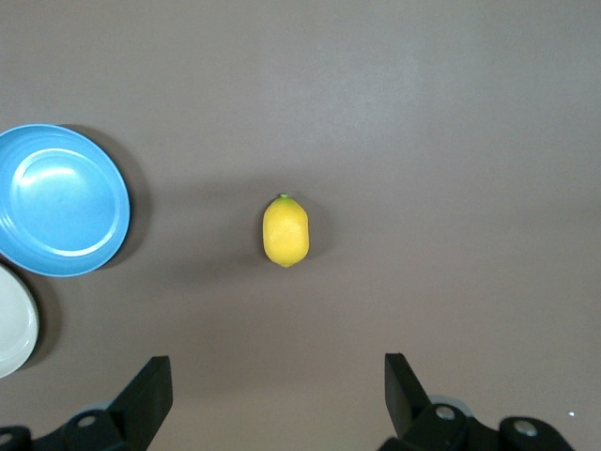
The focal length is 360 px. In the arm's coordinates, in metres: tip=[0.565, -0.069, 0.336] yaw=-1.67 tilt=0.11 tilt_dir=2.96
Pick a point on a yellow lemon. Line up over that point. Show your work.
Yellow lemon: at (285, 232)
Going straight down, the gripper lands at: (292, 224)
Error right in the image ≈ -0.009 m
Error up in the image ≈ -0.009 m
Image right, in the arm's axes = (cos(yaw), sin(yaw)) = (cos(-1.67), sin(-1.67)) = (-0.099, -0.995)
Image up, in the arm's axes = (-sin(yaw), cos(yaw)) = (0.995, -0.099)
Move = error right × image right + error up × image up = -0.009 × (-0.099, -0.995) + (-0.009) × (0.995, -0.099) = (-0.008, 0.010) m
New position = tip + move = (0.565, -0.069) + (-0.008, 0.010) = (0.557, -0.059) m
Distance to move = √((-0.008)² + 0.010²) = 0.013 m
Lined up before moving (within 0.02 m)? 0.013 < 0.02, so yes
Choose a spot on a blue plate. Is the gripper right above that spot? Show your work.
Blue plate: at (62, 199)
Going straight down, the gripper lands at: (292, 224)
Error right in the image ≈ -0.305 m
Error up in the image ≈ 0.029 m
Image right, in the arm's axes = (cos(yaw), sin(yaw)) = (cos(-1.67), sin(-1.67)) = (-0.099, -0.995)
Image up, in the arm's axes = (-sin(yaw), cos(yaw)) = (0.995, -0.099)
Move = error right × image right + error up × image up = -0.305 × (-0.099, -0.995) + 0.029 × (0.995, -0.099) = (0.059, 0.301) m
New position = tip + move = (0.565, -0.069) + (0.059, 0.301) = (0.624, 0.232) m
Distance to move = √(0.059² + 0.301²) = 0.307 m
Lined up (within 0.02 m)? 0.307 ≥ 0.02, so no
